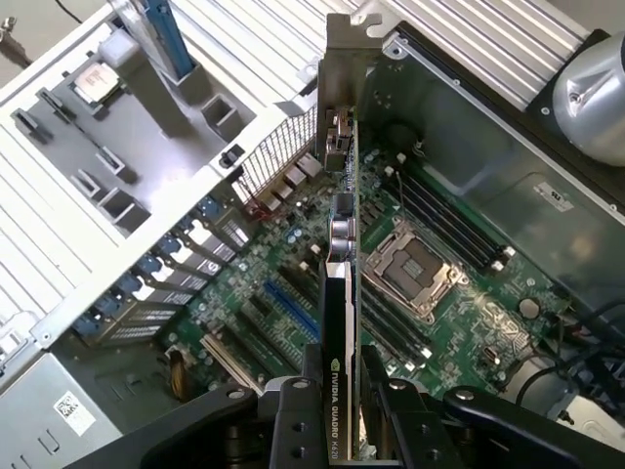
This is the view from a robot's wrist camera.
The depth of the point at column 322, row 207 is 16.3 inches.
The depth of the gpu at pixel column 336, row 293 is 6.1 inches.
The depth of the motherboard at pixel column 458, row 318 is 15.4 inches.
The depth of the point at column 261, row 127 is 10.8 inches.
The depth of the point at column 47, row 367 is 9.6 inches.
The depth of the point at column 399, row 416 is 3.8 inches.
